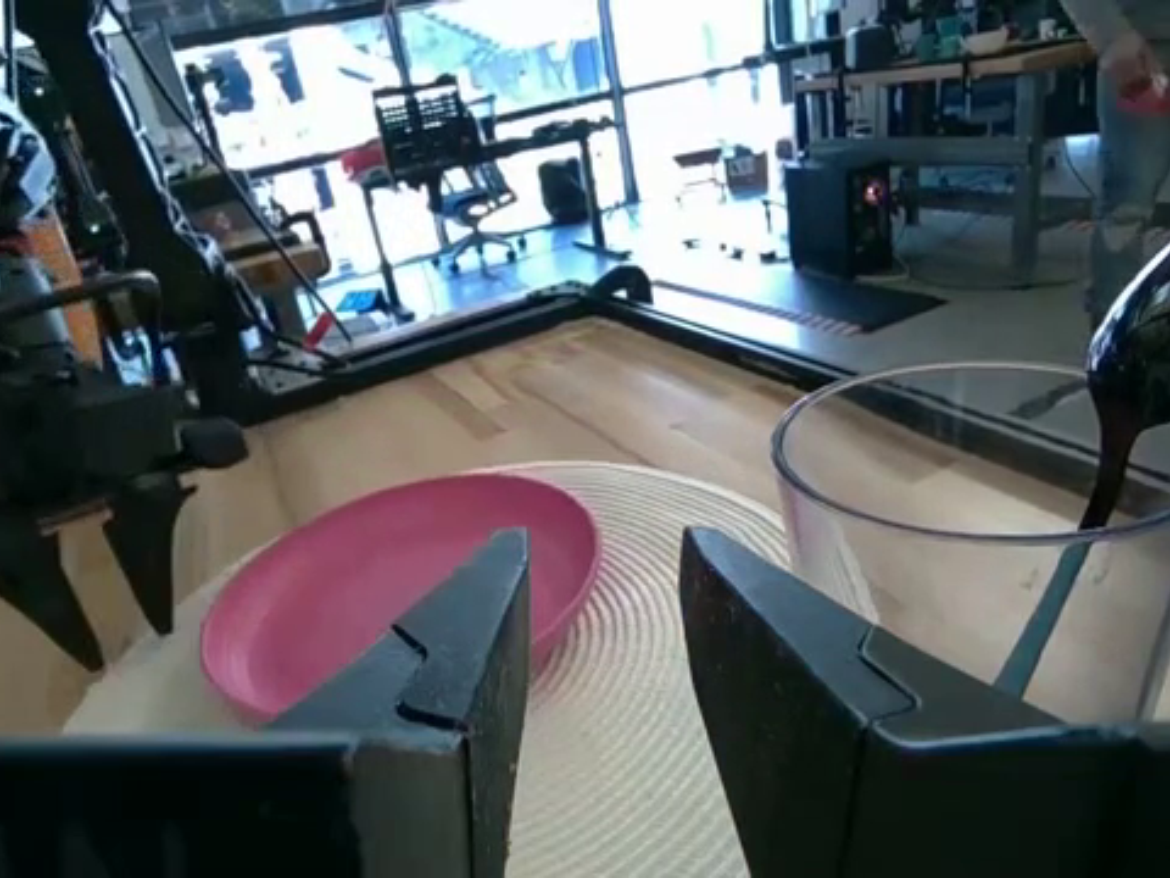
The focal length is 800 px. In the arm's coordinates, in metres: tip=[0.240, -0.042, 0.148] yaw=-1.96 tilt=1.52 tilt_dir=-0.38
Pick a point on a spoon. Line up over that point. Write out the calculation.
Spoon: at (1161, 342)
Where the gripper would land: below the picture
Error right in the picture ≈ 0.125 m
Error up in the picture ≈ 0.074 m
Picture right, in the arm's axes = (cos(yaw), sin(yaw)) = (cos(-1.96), sin(-1.96)) = (-0.379, -0.925)
Picture up, in the arm's axes = (-sin(yaw), cos(yaw)) = (0.925, -0.379)
Move = error right × picture right + error up × picture up = 0.125 × (-0.379, -0.925) + 0.074 × (0.925, -0.379) = (0.021, -0.144) m
Target = tip + move = (0.240, -0.042) + (0.021, -0.144) = (0.261, -0.186) m
Length of the move = √(0.021² + (-0.144)²) = 0.146 m
Already lined up (within 0.02 m)? 0.146 ≥ 0.02, so no
